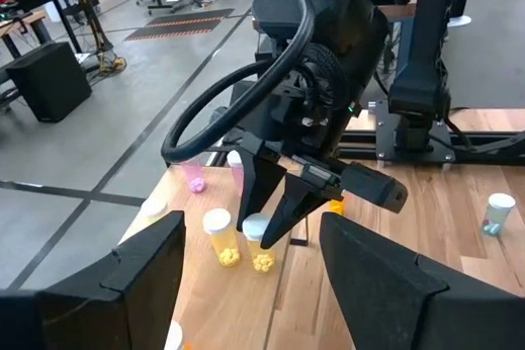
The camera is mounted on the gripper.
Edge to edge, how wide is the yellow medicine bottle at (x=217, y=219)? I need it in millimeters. 24 millimetres
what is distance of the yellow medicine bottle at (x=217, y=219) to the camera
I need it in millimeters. 304 millimetres
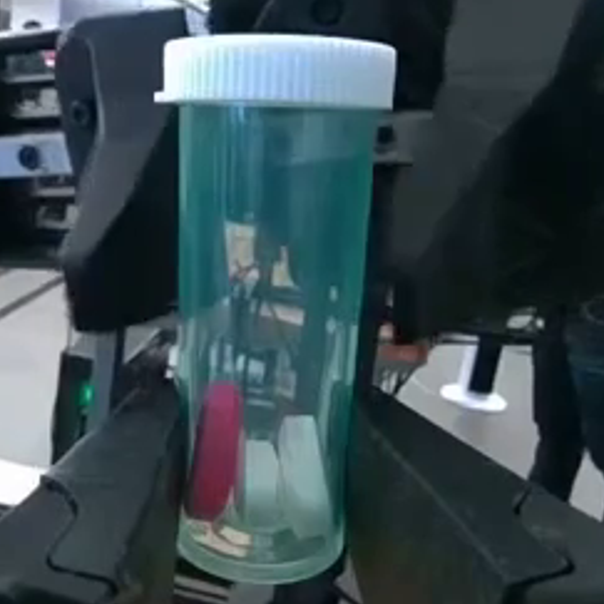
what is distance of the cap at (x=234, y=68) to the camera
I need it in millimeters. 86 millimetres
